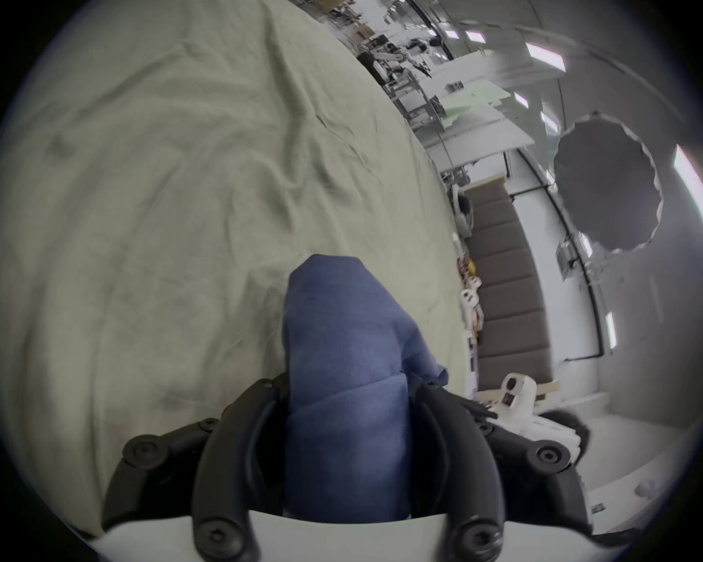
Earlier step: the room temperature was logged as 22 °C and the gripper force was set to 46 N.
- Depth to point [346, 321], please. Answer in mm. Number only.
= 95
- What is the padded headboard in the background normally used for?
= It gives a bed a soft upright end to lean against.
- What is the distance between the camera and point [451, 116]? Answer in mm. Number only.
= 2665
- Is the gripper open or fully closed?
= Partly open, around some fabric
- Need depth of the spot at [342, 391] from the camera. Answer in mm. Number only.
= 78
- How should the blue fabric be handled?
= Grip firmly and avoid snagging it
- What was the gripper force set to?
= The gripper force was set to 46 N.
- What's the distance from my viewpoint to point [442, 300]? Answer in mm. Number only.
= 424
